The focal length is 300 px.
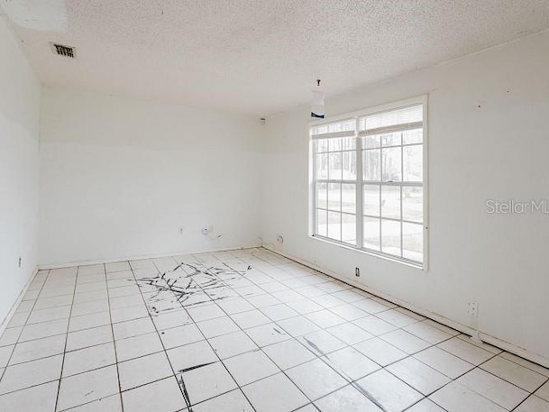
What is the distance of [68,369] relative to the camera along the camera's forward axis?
6.82ft

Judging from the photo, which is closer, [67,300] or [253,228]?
[67,300]

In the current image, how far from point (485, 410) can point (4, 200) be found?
3848 mm

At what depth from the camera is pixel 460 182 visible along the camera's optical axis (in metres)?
2.75

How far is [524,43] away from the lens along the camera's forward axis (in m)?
2.32

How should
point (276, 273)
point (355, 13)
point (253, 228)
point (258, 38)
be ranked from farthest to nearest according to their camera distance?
1. point (253, 228)
2. point (276, 273)
3. point (258, 38)
4. point (355, 13)

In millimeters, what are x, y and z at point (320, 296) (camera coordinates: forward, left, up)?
(3507, -531, -1041)

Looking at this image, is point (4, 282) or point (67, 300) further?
point (67, 300)

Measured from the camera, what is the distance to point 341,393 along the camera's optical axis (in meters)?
1.88

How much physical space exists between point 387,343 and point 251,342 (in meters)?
1.11

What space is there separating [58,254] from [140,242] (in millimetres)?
1085

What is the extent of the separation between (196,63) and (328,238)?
282cm

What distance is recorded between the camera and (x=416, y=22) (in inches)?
87.0

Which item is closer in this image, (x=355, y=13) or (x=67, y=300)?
(x=355, y=13)

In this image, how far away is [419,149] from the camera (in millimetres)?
3172

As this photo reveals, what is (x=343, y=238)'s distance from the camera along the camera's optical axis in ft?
13.7

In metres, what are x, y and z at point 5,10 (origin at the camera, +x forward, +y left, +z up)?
(2.22, 1.96, 1.43)

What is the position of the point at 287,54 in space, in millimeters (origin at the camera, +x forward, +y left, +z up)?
(2850, -118, 1420)

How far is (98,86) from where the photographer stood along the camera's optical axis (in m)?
4.07

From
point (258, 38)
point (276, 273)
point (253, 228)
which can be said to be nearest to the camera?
point (258, 38)

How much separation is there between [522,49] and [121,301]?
14.1 ft

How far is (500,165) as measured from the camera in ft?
8.10

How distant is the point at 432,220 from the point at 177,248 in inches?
155
